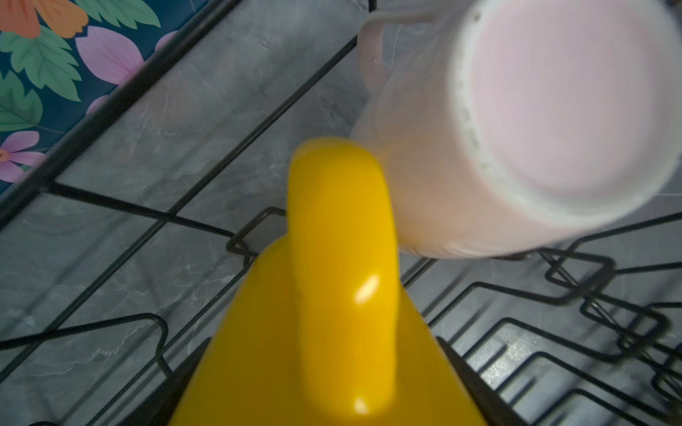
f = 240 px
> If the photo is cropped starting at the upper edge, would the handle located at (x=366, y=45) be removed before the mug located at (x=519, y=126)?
yes
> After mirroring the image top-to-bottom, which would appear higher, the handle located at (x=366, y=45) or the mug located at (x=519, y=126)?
the mug
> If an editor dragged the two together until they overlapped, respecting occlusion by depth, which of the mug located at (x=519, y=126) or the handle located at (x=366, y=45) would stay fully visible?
the mug
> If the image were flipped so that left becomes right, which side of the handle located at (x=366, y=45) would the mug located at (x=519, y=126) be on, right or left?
left
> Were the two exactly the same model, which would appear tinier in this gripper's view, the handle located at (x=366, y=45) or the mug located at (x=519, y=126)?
the handle
